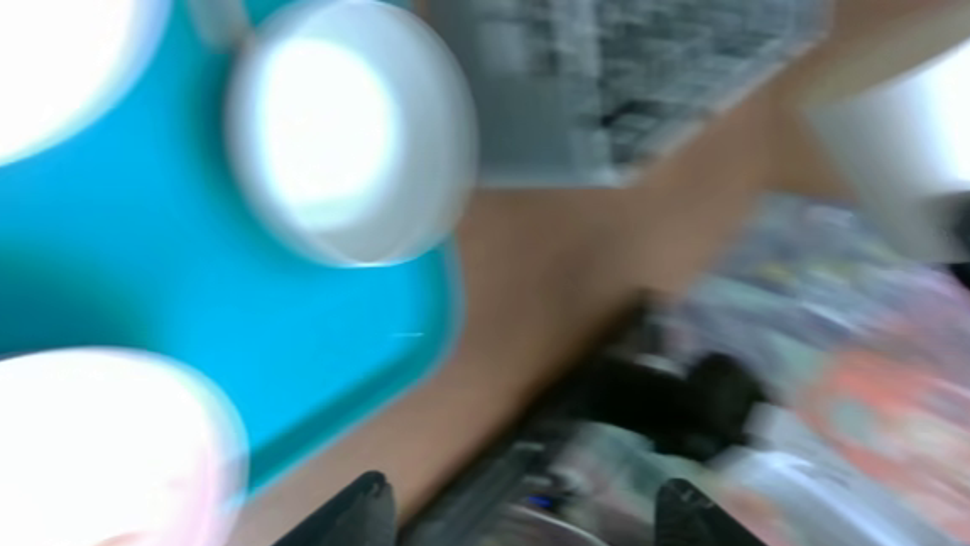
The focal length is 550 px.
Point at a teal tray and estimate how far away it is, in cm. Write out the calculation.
Pixel: (137, 262)
Endpoints: (52, 148), (353, 423)
Apparent size = √((353 - 52)² + (423 - 148)²) = 408 px
Actual size ≈ 18.6 cm
Distance = focal length · actual size / apparent size = 550 · 18.6 / 408 = 25.1 cm
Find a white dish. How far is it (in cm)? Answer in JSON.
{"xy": [350, 136], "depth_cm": 29.1}
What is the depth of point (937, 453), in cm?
86.3
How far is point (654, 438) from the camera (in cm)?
43.1
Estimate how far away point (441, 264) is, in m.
0.355
